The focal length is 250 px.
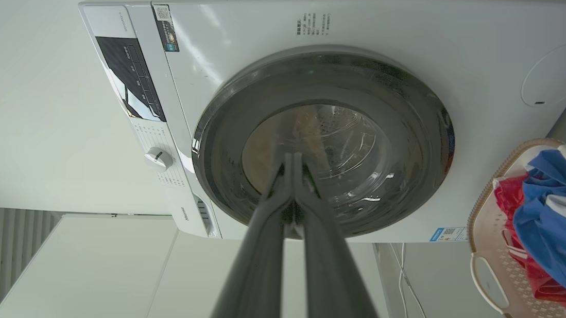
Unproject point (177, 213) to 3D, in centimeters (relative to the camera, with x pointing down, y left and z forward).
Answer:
(14.8, 28.8, 70.4)

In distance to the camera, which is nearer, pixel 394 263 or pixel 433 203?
pixel 433 203

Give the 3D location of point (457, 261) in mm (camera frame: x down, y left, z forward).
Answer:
(341, -576, 827)

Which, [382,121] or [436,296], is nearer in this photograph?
[382,121]

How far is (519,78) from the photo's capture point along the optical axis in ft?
1.283

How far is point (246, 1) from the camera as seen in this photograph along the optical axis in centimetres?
33.6

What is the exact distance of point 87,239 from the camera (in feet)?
5.286

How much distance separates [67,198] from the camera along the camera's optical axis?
5.444 ft

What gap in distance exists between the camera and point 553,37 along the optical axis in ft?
1.136

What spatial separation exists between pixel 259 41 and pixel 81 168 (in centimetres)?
158.5

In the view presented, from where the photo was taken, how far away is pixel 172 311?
125.5cm

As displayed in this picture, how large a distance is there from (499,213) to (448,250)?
0.437 m

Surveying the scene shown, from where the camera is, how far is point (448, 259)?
87.5 cm

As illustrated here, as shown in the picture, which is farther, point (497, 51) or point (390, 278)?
point (390, 278)

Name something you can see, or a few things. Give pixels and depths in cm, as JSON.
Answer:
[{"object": "washing machine door", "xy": [416, 134], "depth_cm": 42.0}]

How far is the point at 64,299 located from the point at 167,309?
0.576 meters

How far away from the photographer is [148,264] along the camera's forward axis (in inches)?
57.85

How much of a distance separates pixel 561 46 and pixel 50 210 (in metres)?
2.704
